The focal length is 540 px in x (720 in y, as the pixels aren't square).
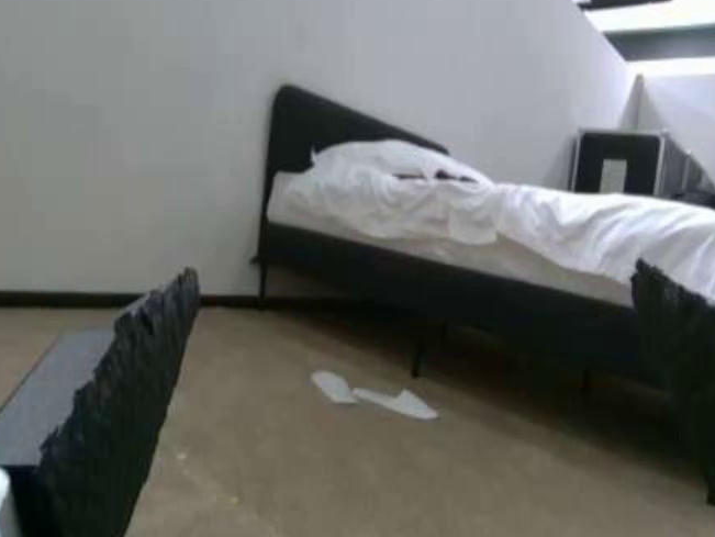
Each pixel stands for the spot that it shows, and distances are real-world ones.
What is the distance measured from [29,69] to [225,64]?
773mm

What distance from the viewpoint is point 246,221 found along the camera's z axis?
2600mm

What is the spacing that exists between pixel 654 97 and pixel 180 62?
5436 millimetres

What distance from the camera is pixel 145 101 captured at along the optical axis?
2216mm

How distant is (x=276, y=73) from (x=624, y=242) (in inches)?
68.67

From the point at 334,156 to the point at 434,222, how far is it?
0.73 metres

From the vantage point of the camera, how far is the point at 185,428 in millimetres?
1231

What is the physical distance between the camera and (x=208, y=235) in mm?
2466

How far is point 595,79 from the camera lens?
518.1cm

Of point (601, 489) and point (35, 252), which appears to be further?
point (35, 252)

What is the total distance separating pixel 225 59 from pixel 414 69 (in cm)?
129.1

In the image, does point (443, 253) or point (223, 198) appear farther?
point (223, 198)

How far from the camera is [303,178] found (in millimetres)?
2481

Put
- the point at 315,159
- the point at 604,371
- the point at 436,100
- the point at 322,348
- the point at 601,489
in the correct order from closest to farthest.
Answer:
the point at 601,489, the point at 604,371, the point at 322,348, the point at 315,159, the point at 436,100

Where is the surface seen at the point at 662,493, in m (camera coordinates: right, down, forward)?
(0.760, 0.420, 1.294)

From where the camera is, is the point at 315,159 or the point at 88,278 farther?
the point at 315,159

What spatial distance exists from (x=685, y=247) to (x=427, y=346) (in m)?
1.26

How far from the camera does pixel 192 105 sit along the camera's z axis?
7.728 ft

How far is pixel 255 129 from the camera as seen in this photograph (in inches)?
101.50

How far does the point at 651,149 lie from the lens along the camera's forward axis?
4622 mm

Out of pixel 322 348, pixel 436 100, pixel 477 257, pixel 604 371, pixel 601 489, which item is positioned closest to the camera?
pixel 601 489

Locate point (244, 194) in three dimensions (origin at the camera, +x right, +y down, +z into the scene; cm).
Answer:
(-53.0, -25.9, 257.8)

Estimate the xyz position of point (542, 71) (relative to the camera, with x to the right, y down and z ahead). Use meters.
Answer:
(1.524, -1.213, 4.424)
